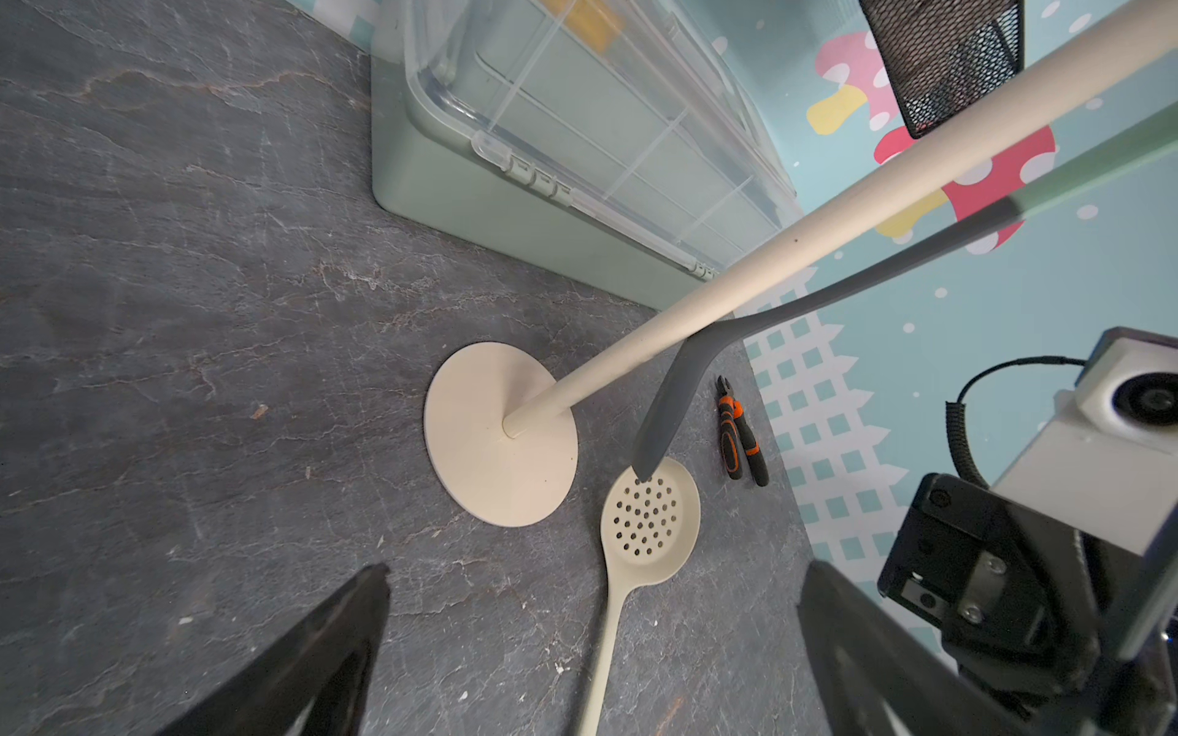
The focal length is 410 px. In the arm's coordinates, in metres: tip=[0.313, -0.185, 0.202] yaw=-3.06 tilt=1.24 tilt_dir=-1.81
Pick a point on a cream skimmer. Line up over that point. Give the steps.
Cream skimmer: pixel (649, 516)
Going straight down, the gripper lands at: (338, 643)
Gap right in the image ≈ 0.222 m
Gap up in the image ≈ 0.100 m
Image right, in the arm's axes = (cos(yaw), sin(yaw)) = (cos(-3.06), sin(-3.06)) = (-0.997, -0.082)
Image up, in the arm's axes = (-sin(yaw), cos(yaw)) = (0.082, -0.997)
Move = gap right × image right + gap up × image up = 0.222 × (-0.997, -0.082) + 0.100 × (0.082, -0.997) = (-0.213, -0.118) m
New position = tip + move = (0.313, -0.185) + (-0.213, -0.118) = (0.100, -0.303) m
Length of the move = √((-0.213)² + (-0.118)²) = 0.244 m
Already lined up (within 0.02 m)? 0.244 ≥ 0.02, so no
